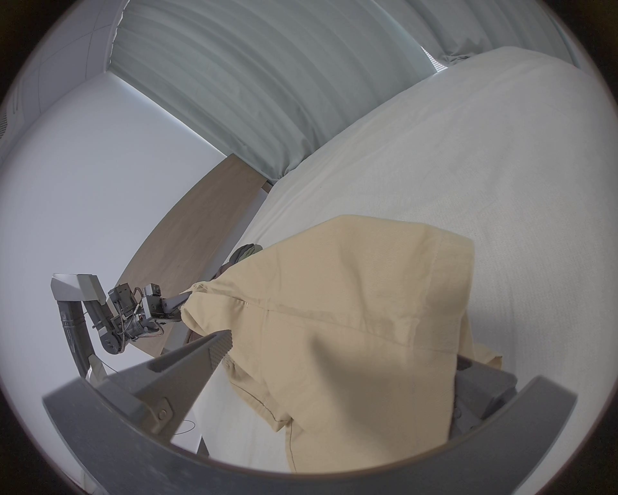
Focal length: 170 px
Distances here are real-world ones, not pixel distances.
how far away is point (279, 105) from point (439, 169)
44.1 inches
I want to know how far point (225, 188) is from point (173, 263).
Estimated: 25.5 inches.
Give me the depth of point (225, 188).
Close to 44.2 inches.
Which of these two is further from the camera: point (360, 146), point (439, 169)?
That's point (360, 146).
Depth estimate for point (210, 387), please.
It's 11.8 inches away.
Which of these two is further from the camera: point (173, 263), point (317, 196)?
I think point (173, 263).
Distance of point (279, 105) from the lens?
The camera is 34.2 inches from point (279, 105).
